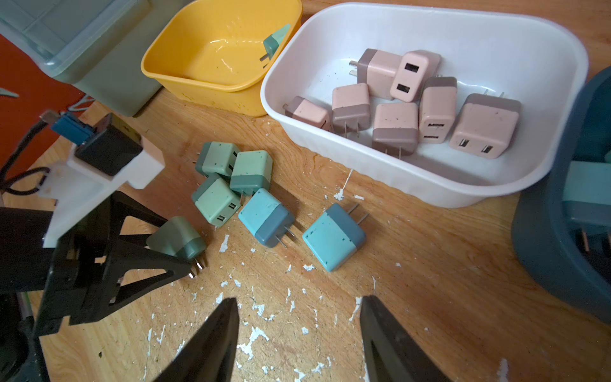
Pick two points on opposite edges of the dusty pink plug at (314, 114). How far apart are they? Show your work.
Actual size ≈ 5.1 cm
Opposite edges: (288, 104), (330, 120)
Size in pixels = √((330 − 288)² + (120 − 104)²) = 45 px
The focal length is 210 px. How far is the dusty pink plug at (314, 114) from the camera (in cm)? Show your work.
Depth = focal length × actual size ÷ size in pixels = 210 × 5.1 ÷ 45 = 23.8 cm
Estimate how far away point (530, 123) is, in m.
0.178
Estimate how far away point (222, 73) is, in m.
0.369
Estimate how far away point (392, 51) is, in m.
0.255
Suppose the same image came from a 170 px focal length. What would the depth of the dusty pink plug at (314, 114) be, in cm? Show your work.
Depth = focal length × actual size ÷ size in pixels = 170 × 5.1 ÷ 45 = 19.3 cm
